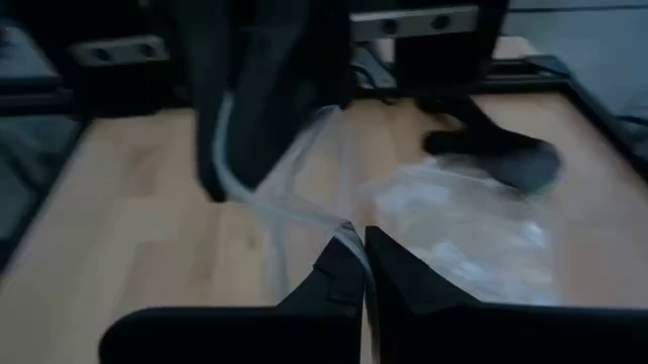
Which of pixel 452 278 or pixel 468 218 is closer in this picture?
pixel 452 278

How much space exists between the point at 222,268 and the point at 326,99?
248 millimetres

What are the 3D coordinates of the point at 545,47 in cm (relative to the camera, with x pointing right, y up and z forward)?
(145.0, 90.9, 216.7)

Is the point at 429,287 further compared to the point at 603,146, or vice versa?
the point at 603,146

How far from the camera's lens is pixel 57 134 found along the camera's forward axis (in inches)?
18.15

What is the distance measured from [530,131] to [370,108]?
228 mm

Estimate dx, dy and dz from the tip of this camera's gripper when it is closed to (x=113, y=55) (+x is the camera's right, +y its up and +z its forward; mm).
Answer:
(-104, 75, 33)

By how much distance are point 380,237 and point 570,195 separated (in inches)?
15.81

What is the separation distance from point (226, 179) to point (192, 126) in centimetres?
42.3

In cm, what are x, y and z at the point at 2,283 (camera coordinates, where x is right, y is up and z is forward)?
(-31.3, -9.7, 31.6)

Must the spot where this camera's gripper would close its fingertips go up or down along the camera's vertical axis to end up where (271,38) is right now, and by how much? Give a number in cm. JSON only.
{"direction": "up", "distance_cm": 6.4}

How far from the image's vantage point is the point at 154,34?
0.471 ft

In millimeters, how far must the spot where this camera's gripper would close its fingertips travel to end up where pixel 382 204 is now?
274

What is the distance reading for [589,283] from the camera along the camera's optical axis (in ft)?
1.042

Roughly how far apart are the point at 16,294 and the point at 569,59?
269.7 cm

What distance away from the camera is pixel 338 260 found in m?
0.078

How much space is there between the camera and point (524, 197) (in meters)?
0.383

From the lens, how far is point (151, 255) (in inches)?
13.22

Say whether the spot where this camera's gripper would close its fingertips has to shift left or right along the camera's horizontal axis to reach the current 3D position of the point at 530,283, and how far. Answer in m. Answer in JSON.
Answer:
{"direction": "right", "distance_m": 0.186}

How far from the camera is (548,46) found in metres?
2.177

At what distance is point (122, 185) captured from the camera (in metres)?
0.395

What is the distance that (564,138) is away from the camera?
454 millimetres

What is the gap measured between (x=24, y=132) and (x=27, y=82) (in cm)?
10.0

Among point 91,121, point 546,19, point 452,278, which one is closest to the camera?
point 452,278

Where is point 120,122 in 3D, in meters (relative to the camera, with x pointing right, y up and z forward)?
(-0.297, 0.088, 0.471)

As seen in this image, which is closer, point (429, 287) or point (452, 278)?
point (429, 287)

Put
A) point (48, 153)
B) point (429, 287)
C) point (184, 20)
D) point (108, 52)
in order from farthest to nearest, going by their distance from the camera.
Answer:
point (48, 153) > point (108, 52) > point (184, 20) > point (429, 287)
